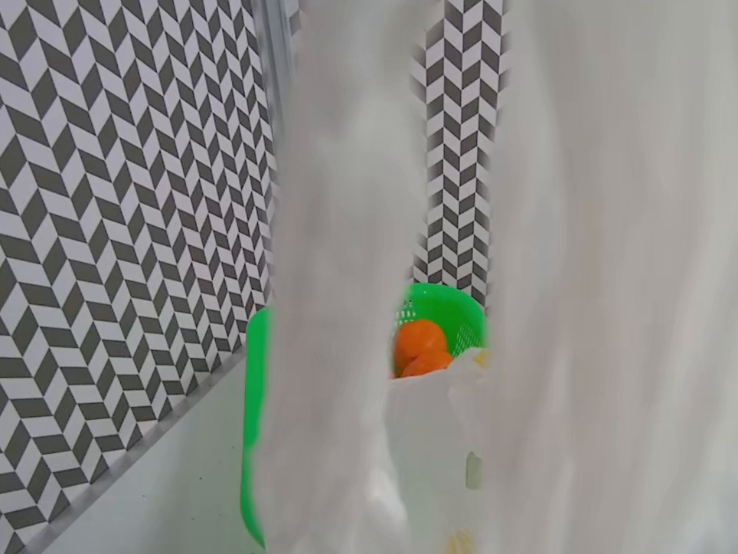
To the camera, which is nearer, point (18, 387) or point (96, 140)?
point (18, 387)

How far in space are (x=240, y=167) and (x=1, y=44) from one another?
0.944 feet

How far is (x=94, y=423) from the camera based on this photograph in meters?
0.541

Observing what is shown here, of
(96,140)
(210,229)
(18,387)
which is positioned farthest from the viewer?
(210,229)

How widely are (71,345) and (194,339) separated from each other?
0.525 ft

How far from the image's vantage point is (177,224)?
63.4 centimetres

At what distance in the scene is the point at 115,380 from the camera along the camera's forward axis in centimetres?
56.3

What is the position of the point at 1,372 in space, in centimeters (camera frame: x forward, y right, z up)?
(46.2, -29.0, -7.8)

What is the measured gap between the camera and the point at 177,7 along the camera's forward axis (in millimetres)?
627

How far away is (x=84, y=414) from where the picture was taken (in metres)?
0.530

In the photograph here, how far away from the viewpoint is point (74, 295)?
1.708 feet

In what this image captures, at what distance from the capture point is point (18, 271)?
1.559 ft

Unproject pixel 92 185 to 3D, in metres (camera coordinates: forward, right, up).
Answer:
(0.536, -0.243, 0.069)

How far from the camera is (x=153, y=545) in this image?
0.456 meters

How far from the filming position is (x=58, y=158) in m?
0.508

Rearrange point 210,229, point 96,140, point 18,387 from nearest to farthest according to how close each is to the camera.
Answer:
point 18,387, point 96,140, point 210,229

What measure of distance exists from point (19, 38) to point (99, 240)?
0.496 feet

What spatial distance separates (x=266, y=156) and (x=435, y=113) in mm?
241

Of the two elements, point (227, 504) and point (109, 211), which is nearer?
point (227, 504)

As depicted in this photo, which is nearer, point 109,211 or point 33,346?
point 33,346

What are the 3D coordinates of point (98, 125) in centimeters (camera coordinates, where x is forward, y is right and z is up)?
(54.2, -23.6, 11.9)

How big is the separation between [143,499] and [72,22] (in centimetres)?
39.2
